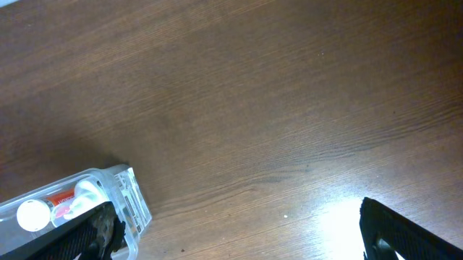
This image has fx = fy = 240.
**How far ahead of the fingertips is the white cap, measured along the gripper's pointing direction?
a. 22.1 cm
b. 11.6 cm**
b. 11.6 cm

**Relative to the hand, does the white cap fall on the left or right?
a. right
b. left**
b. left

